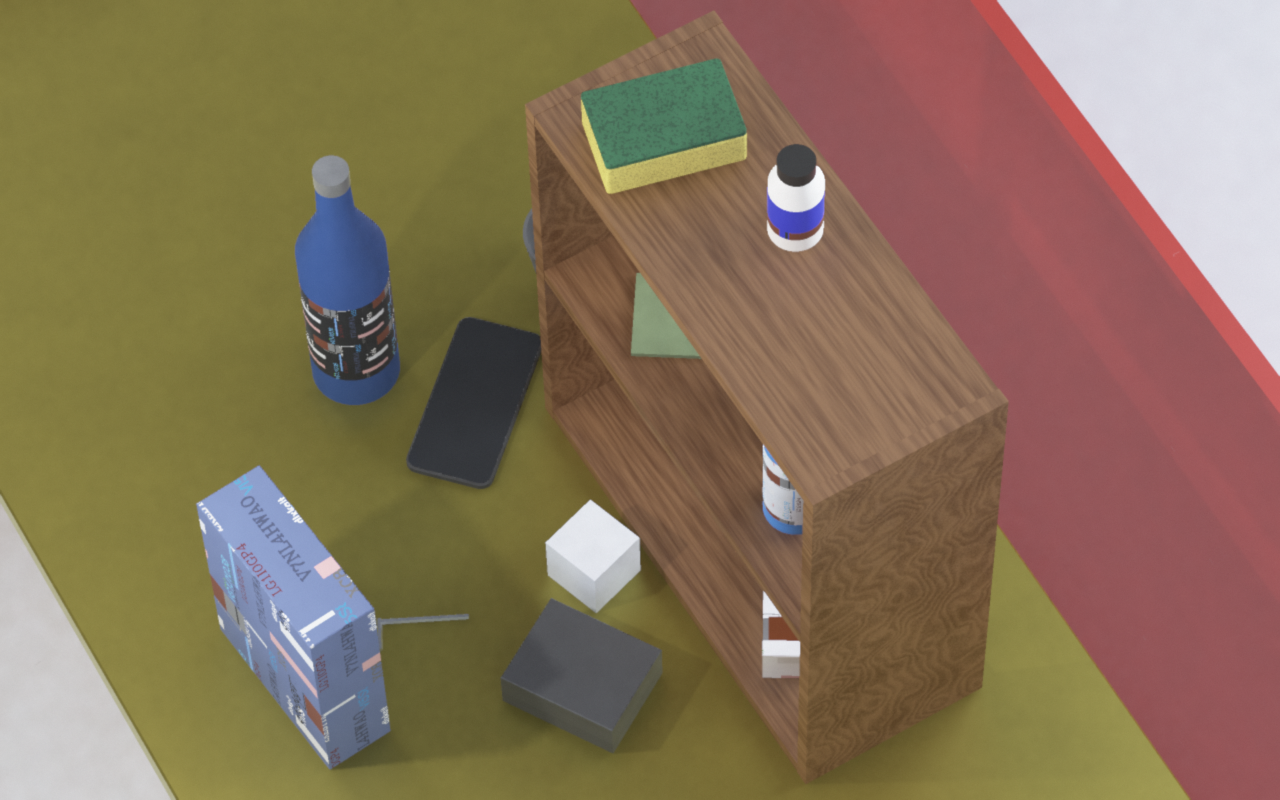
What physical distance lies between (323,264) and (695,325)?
451 mm

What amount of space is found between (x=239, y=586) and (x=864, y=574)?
0.53 m

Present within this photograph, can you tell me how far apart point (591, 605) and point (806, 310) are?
478 mm

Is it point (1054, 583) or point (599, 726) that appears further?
point (1054, 583)

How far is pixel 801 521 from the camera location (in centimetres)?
372.4

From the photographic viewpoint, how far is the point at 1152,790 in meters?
3.88

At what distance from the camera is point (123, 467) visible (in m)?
4.06

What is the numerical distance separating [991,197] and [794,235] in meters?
0.78

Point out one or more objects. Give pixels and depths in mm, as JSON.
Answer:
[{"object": "phone", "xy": [474, 403], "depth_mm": 4073}, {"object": "sponge", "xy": [663, 125], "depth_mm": 3633}]

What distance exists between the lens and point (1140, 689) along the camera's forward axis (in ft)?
15.04

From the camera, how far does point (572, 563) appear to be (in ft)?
12.91

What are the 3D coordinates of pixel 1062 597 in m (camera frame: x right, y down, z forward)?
(0.415, 0.194, 4.677)

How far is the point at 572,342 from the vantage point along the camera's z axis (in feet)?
13.09

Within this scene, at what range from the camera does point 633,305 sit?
12.650ft

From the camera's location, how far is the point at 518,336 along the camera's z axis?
4108mm

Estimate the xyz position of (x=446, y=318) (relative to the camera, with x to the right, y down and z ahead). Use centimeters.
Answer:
(-16.8, -7.1, 412.9)

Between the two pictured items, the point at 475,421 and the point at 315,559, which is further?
the point at 475,421

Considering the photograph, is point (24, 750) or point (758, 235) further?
point (24, 750)
